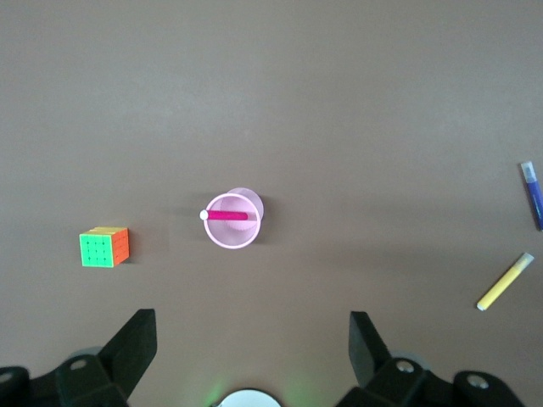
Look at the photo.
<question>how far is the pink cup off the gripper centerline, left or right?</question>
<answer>6.8 cm left</answer>
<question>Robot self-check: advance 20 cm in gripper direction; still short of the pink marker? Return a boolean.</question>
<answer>true</answer>
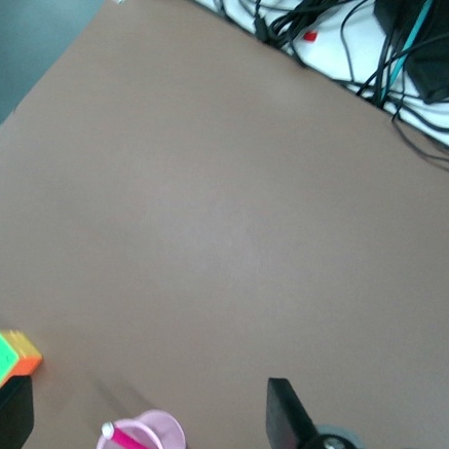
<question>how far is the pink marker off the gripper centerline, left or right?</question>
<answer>6.5 cm left</answer>
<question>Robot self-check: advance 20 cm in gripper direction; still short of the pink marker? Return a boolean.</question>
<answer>true</answer>
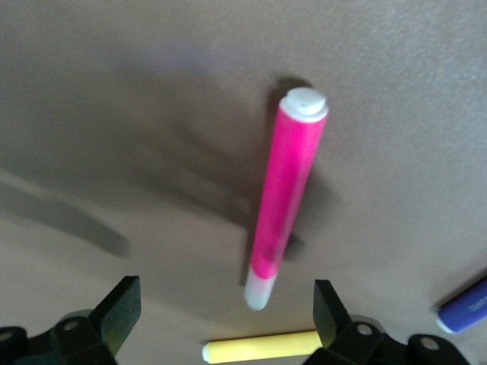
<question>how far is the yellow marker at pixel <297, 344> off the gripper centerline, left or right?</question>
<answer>5.0 cm right</answer>
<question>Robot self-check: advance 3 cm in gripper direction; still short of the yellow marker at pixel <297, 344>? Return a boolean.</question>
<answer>true</answer>
